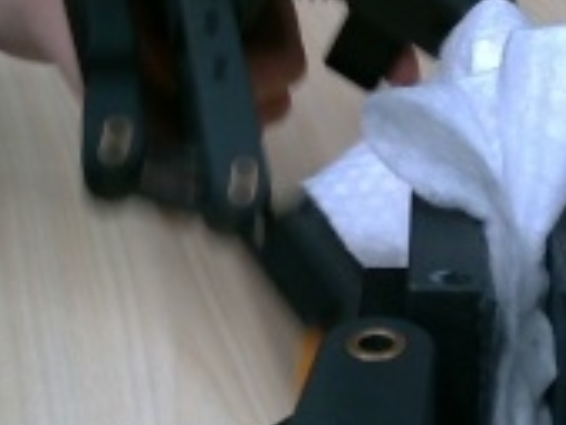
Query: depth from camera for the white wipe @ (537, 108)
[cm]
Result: Looks like 8.7cm.
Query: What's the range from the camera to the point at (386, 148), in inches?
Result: About 3.8in from the camera.
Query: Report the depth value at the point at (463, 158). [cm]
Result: Maybe 8.9cm.
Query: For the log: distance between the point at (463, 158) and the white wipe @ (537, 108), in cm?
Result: About 1.1cm apart.
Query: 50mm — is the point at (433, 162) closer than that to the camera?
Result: Nope
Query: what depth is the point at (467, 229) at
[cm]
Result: Somewhere near 8.5cm.
